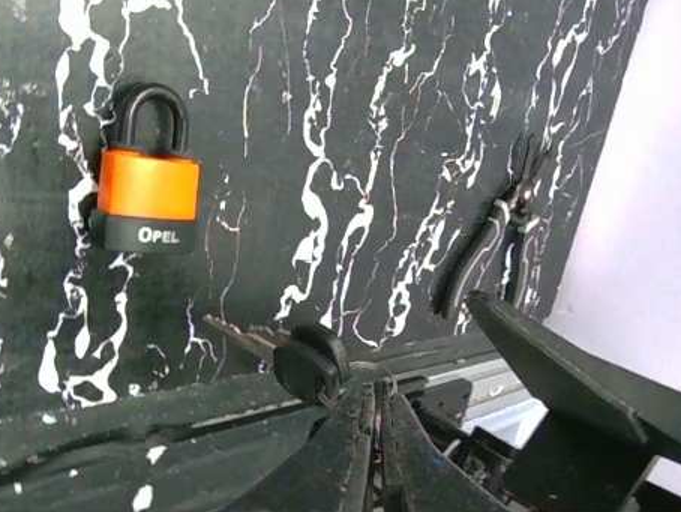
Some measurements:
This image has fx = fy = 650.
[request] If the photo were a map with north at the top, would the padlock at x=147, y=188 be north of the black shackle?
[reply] no
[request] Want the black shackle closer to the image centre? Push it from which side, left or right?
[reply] left
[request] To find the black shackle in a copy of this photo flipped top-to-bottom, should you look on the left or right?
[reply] left
